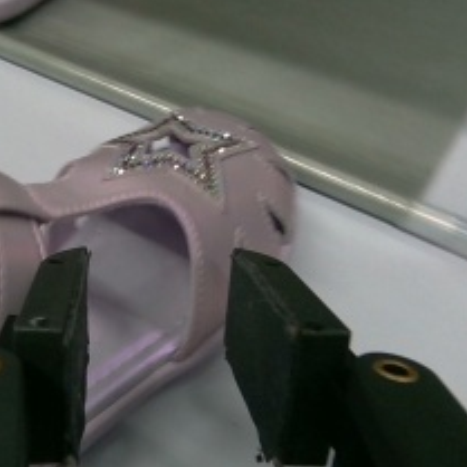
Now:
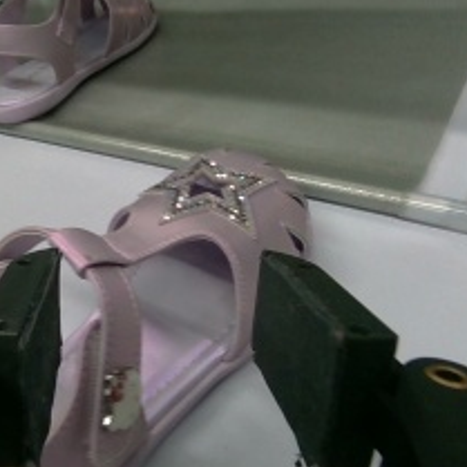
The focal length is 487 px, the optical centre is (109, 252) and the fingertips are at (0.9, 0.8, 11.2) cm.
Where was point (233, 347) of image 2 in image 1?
[185, 344]
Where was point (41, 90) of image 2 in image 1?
out of view
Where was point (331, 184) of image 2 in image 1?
[327, 173]
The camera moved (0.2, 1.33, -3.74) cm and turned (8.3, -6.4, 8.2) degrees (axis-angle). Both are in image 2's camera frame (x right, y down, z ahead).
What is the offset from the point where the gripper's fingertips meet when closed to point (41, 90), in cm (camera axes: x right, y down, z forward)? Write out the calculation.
In image 1: out of view, so can't triangulate
Depth: about 31.8 cm
Right of the camera = (x - centre x) * depth / focal length = (41 - 109) * 31.8 / 487 = -4.4 cm
Down from the camera = (y - centre y) * depth / focal length = (90 - 252) * 31.8 / 487 = -10.6 cm
From the fingertips = (right, down, depth) - fingertips = (-4.4, -10.6, 31.8) - (0.9, 0.8, 11.2) = (-5.3, -11.4, 20.6) cm
Would closing now pinch that exact spot? no
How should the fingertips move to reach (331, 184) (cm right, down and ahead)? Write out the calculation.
In image 1: (327, 173)
Lens distortion: small
Corrected for the turn = (327, 173) rotated by (-8.3, 6.4, -8.2) degrees = (382, 206)
Disparity in x = 382 - 331 = 51 px
Pixels from centre = 382 - 109 = 273 px
Depth = (focal length * move right - pixels from centre * move ahead) / disparity = (487 * 0.2 - 273 * (-3.74)) / 51 = (97.4 - (-1021.02)) / 51 = 1118.42 / 51 = 21.9 cm
Right of the camera = (x - centre x) * depth / focal length = (331 - 109) * 21.9 / 487 = 10.0 cm
Down from the camera = (y - centre y) * depth / focal length = (184 - 252) * 21.9 / 487 = -3.1 cm
From the fingertips = (right, down, depth) - fingertips = (10.0, -3.1, 21.9) - (0.9, 0.8, 11.2) = (9.1, -3.9, 10.7) cm
Would closing now pinch that exact spot? no
